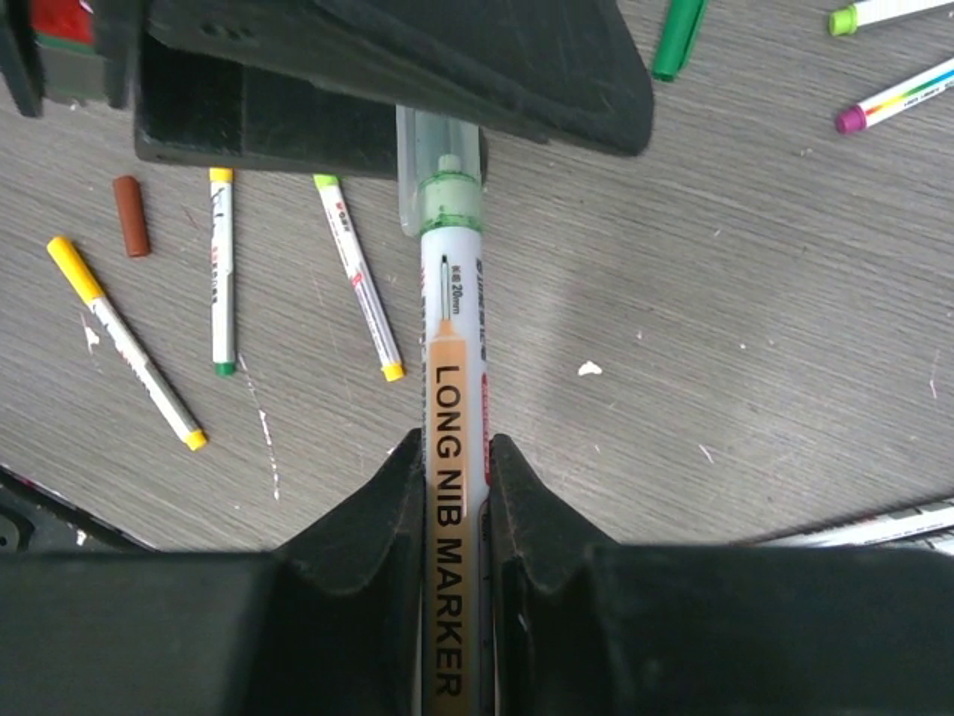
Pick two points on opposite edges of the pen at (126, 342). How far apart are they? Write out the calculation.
Real size ~ 14.3 cm
Edge pixels: (53, 238), (199, 447)
Apparent size = sqrt((199 - 53)**2 + (447 - 238)**2) = 255 px
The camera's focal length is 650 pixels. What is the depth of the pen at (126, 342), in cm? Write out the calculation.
Distance = focal length * real size / apparent size = 650 * 14.3 / 255 = 36.5 cm
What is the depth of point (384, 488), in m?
0.106
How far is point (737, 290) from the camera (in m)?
0.285
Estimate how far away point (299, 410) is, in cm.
34.2
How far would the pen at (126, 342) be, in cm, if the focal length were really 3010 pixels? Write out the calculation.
Distance = focal length * real size / apparent size = 3010 * 14.3 / 255 = 168.8 cm
